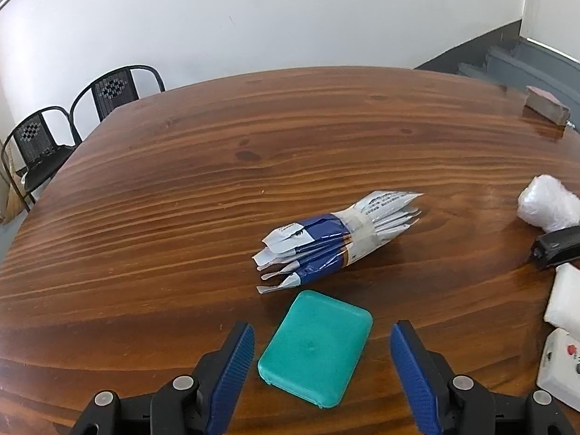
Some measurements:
Not the length, the width: how wide is the teal case? [centimetres]
3.9 centimeters
Along the viewing direction, how far away is the teal case? [centimetres]
11.9 centimeters
